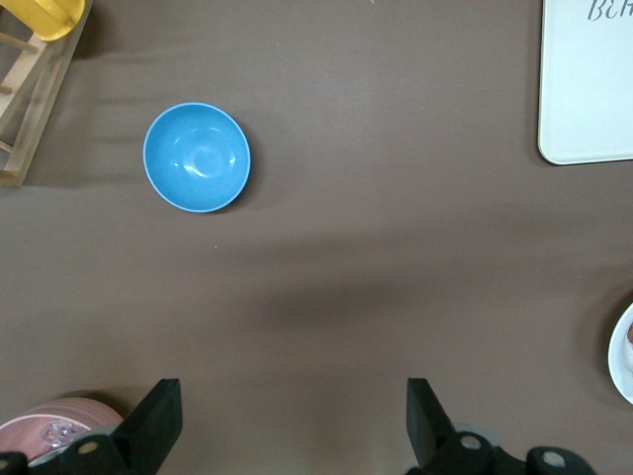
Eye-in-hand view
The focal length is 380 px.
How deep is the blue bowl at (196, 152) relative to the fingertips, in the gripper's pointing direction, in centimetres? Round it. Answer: Approx. 36 centimetres.
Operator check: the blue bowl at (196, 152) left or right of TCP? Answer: Left!
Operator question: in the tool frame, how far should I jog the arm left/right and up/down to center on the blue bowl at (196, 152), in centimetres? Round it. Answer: Left: 16 centimetres, up: 15 centimetres.
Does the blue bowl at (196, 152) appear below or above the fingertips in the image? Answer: Above.
